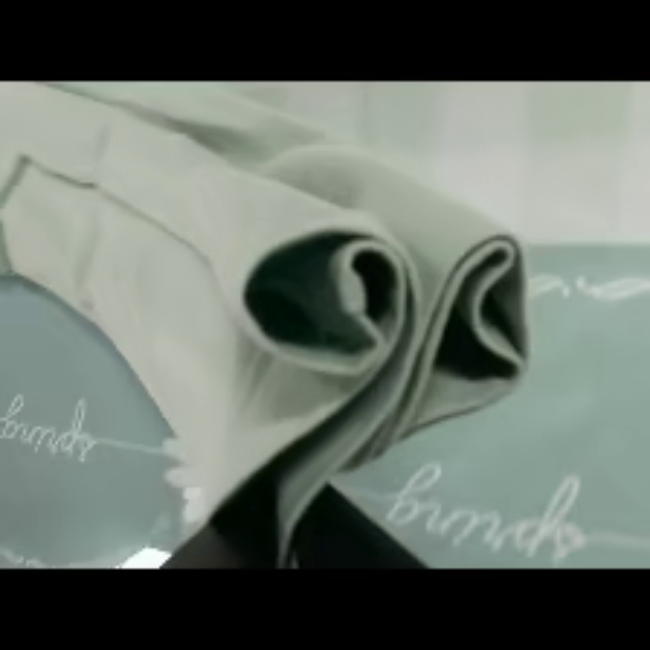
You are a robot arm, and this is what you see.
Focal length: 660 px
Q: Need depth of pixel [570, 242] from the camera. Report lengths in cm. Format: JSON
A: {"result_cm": 29.8}
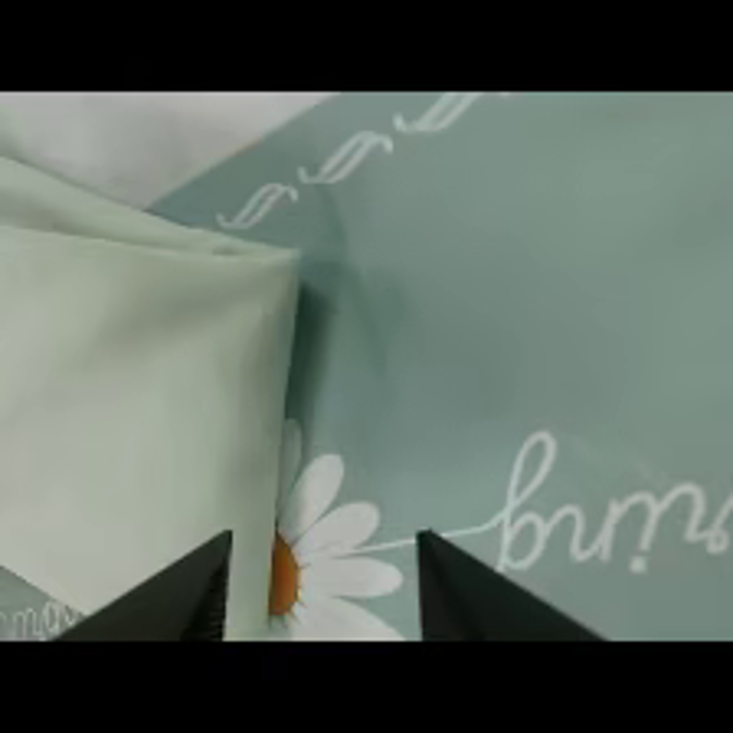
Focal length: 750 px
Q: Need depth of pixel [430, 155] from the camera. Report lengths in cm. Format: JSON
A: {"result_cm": 20.8}
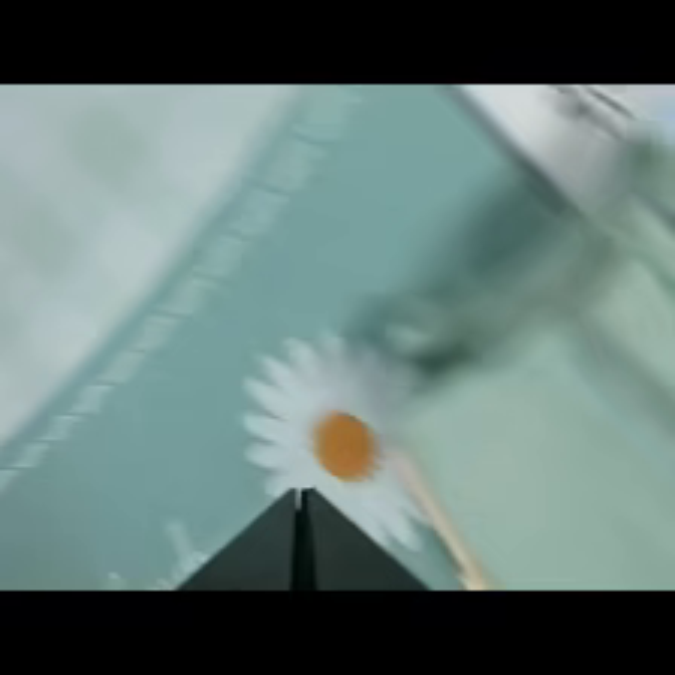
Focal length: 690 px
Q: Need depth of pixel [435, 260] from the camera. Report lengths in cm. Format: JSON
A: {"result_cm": 40.4}
